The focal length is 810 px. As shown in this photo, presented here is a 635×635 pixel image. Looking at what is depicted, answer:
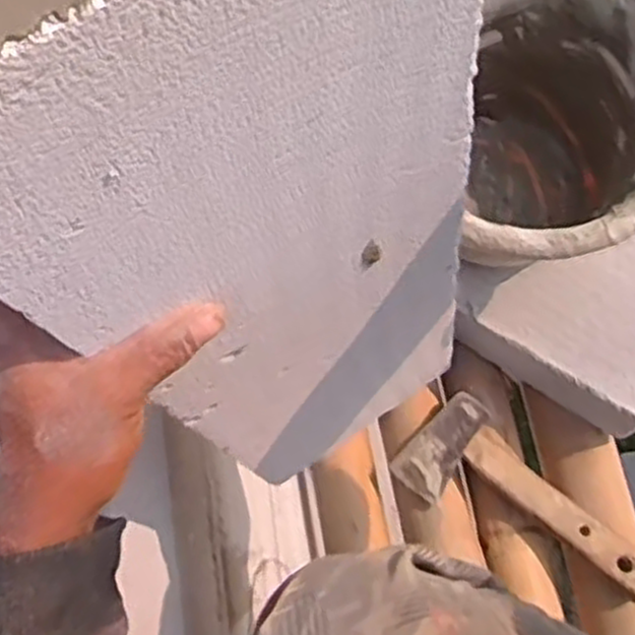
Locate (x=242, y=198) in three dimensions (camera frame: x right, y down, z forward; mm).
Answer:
(-28, -45, 309)

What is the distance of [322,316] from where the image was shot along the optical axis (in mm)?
467

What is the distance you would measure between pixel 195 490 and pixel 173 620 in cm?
22.4

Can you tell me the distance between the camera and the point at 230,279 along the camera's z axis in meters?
0.352

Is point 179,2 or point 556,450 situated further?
point 556,450

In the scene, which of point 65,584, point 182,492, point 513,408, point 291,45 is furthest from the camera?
point 182,492

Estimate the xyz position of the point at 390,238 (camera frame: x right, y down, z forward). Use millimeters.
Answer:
(38, -41, 421)

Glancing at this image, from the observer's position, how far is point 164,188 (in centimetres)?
27.3

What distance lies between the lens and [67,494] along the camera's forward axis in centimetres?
33.4

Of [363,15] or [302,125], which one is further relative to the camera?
[302,125]

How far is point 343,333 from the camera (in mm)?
503

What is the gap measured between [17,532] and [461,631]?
18.3 centimetres

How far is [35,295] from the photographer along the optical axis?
0.928 ft

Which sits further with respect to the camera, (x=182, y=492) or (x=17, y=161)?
(x=182, y=492)

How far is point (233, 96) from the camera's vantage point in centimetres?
25.6

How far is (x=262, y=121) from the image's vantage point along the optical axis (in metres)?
0.275

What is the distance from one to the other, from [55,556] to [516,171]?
1.807 ft

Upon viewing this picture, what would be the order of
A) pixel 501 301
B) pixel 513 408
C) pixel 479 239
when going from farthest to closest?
1. pixel 513 408
2. pixel 501 301
3. pixel 479 239

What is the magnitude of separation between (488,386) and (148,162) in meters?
0.565

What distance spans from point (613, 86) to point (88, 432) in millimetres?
527

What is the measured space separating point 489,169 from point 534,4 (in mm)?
150

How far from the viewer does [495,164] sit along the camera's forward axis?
2.446 feet

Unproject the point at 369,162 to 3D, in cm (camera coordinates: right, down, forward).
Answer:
(2.2, -6.5, 33.9)
